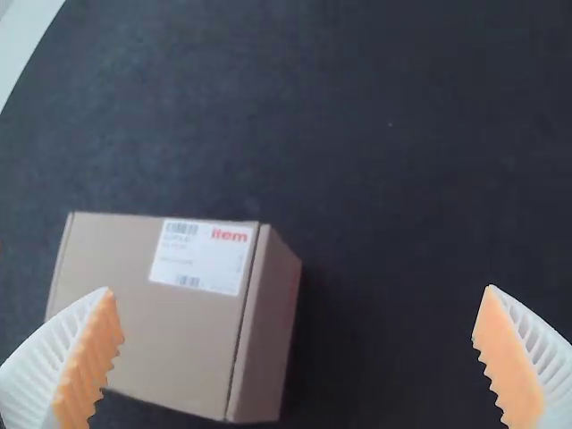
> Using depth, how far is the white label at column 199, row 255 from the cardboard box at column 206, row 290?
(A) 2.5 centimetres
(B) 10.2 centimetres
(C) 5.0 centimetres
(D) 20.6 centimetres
A
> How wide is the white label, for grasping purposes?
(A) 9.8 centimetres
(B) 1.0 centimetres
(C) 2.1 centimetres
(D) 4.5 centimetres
D
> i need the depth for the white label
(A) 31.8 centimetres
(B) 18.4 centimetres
A
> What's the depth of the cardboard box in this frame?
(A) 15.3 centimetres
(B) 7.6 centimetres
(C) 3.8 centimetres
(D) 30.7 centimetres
D
